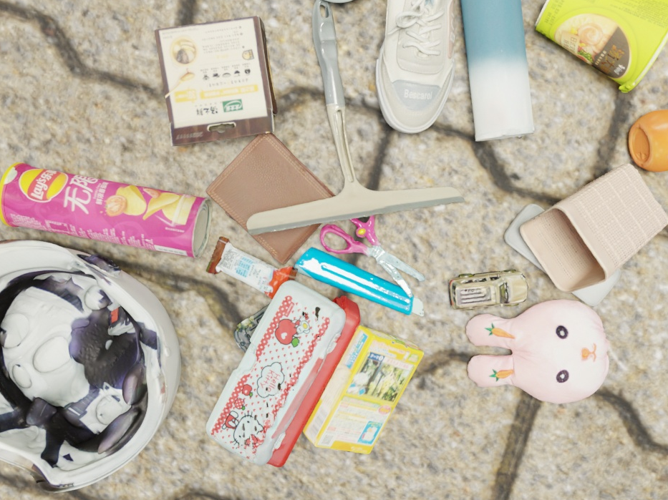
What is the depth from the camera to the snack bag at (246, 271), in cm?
74.1
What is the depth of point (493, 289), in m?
0.729
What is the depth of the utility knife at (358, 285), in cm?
75.4
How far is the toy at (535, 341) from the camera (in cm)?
74.7
